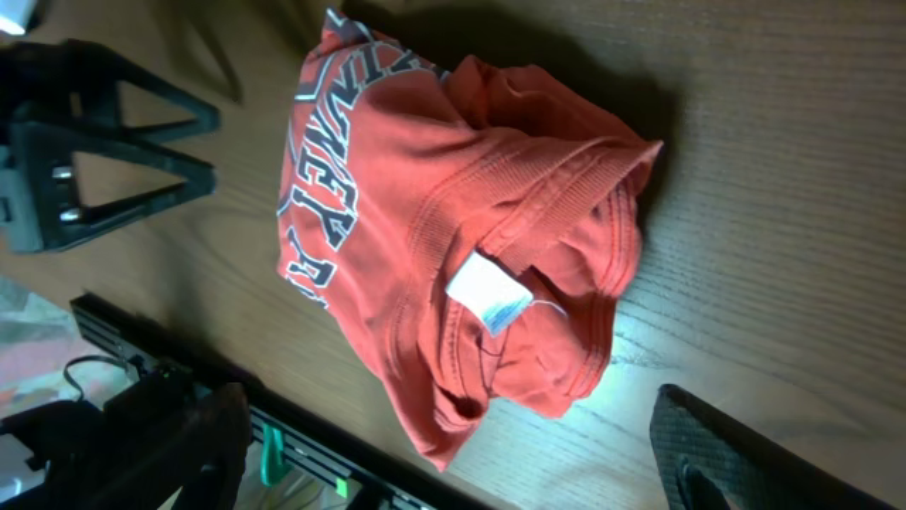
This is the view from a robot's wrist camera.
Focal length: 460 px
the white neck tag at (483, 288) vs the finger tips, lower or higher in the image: Higher
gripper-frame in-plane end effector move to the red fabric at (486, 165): Right: 0.6 inches and up: 1.0 inches
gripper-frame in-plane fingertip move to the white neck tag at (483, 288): Right: 0.6 inches and down: 1.3 inches
